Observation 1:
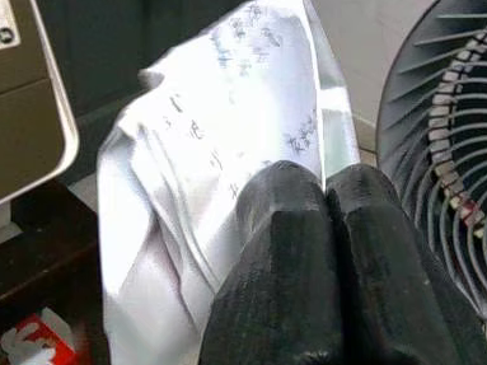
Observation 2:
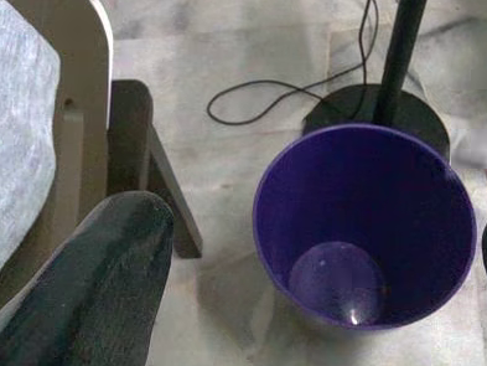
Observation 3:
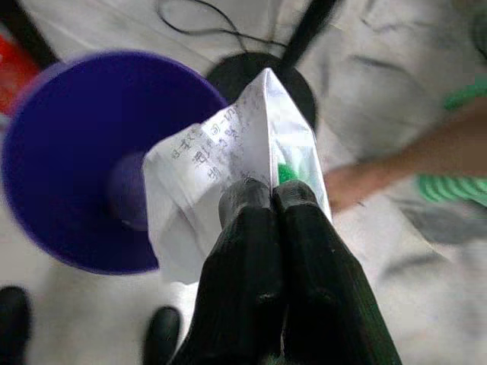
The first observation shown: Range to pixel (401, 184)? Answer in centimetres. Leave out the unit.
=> 37.3
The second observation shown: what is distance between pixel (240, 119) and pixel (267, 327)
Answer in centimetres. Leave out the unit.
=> 42.0
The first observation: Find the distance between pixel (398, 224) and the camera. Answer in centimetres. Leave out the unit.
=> 7.2
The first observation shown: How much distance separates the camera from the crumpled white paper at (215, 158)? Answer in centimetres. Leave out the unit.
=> 11.8
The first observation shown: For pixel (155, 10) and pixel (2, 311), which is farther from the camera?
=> pixel (155, 10)
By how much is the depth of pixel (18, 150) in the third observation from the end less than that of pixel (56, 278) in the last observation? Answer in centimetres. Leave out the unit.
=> 15.6
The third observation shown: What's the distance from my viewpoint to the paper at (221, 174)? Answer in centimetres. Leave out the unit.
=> 13.3
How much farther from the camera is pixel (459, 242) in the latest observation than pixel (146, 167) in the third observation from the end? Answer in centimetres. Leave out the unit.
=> 69.3
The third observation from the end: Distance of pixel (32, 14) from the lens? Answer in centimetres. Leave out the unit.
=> 41.4
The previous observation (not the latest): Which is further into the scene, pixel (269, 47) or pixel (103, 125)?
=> pixel (269, 47)
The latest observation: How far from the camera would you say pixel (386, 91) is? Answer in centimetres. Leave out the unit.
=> 84.6
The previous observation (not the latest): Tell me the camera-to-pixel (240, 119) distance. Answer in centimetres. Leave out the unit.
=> 103.2
